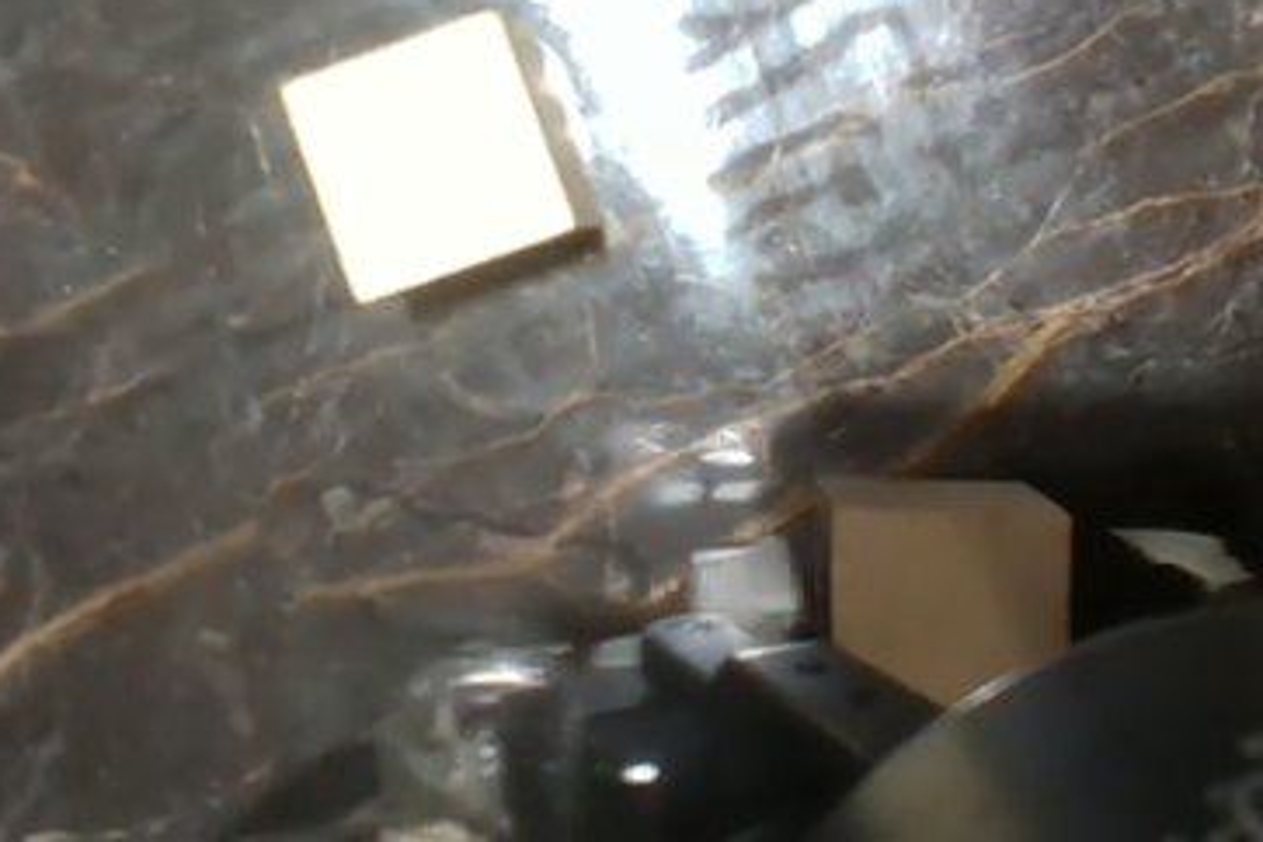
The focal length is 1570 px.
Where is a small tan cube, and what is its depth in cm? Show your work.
Position in the image: (429, 123)
Endpoints: (405, 39), (485, 262)
Size in pixels = √((485 - 405)² + (262 - 39)²) = 237 px
Real size ≈ 3.0 cm
Distance from the camera = focal length · real size / size in pixels = 1570 · 3.0 / 237 = 19.9 cm
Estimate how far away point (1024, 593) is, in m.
0.184
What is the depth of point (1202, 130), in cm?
22.4
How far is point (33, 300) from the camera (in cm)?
23.1
